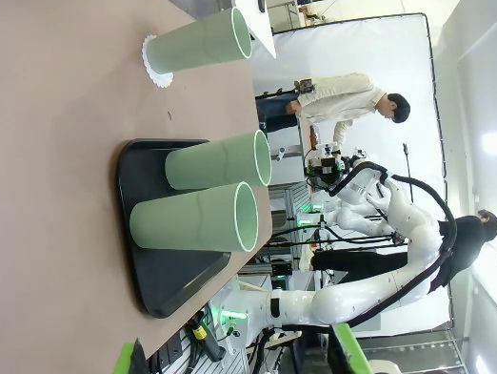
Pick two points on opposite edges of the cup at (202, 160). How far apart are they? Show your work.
Actual span: about 16.4 cm
Endpoints: (165, 162), (270, 157)
Span in pixels = sqrt((270 - 165)^2 + (162 - 157)^2) = 105 px
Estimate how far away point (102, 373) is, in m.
0.368
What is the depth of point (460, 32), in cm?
345.1
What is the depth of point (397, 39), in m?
3.253
